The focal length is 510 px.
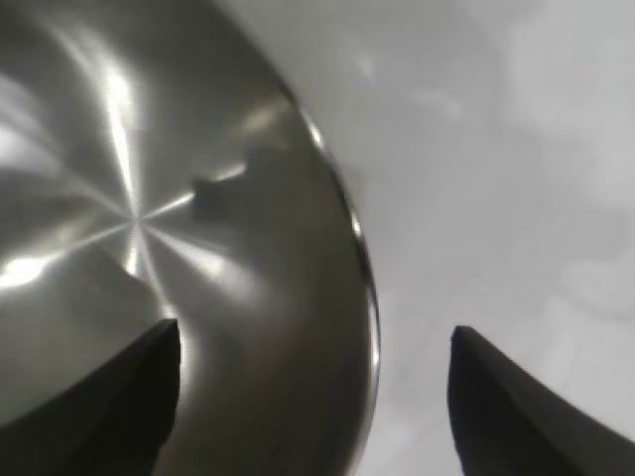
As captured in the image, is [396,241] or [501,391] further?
[396,241]

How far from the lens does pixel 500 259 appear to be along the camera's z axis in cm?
23.9

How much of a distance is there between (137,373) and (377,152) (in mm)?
165

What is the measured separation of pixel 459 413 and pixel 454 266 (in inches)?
5.36

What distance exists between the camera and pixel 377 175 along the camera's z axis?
239 mm

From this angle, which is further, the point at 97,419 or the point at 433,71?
the point at 433,71

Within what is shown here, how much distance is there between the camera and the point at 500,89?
0.220 metres

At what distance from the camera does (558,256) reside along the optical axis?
0.768 ft

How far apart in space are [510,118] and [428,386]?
0.139 m

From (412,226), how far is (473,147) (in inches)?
1.80

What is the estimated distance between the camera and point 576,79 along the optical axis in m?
0.214

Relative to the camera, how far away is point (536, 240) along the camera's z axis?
23.4 cm

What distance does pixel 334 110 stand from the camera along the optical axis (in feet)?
0.769

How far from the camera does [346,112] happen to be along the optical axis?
0.234 meters

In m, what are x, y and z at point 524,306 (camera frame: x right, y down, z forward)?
(0.097, 0.038, 0.244)

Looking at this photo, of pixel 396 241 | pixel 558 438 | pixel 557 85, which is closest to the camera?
pixel 558 438

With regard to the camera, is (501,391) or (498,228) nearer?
(501,391)

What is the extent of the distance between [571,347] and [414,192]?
0.347 ft

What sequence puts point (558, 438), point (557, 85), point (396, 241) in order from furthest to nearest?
point (396, 241) → point (557, 85) → point (558, 438)

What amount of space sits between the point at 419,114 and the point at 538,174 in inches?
2.30

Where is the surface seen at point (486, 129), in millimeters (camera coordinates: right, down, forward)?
(73, -43, 225)

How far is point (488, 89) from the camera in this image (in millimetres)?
221

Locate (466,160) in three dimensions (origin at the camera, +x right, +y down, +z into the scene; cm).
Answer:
(6.6, -3.0, 23.0)
